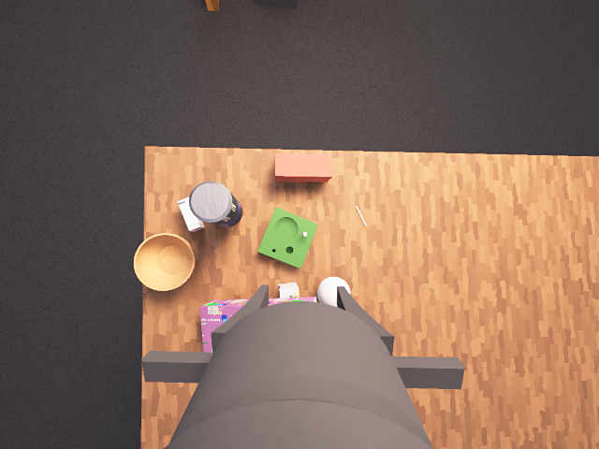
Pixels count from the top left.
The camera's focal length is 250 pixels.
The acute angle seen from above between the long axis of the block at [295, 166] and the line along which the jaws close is 2°.
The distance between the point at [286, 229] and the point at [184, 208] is 17 centimetres.
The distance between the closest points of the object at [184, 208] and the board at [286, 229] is 10 centimetres.
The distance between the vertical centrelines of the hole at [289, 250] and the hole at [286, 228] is 4 centimetres.
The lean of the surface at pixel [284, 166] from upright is 90°.
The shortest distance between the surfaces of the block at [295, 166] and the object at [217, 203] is 7 centimetres.
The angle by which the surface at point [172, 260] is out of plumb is 90°.
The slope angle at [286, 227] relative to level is 0°.
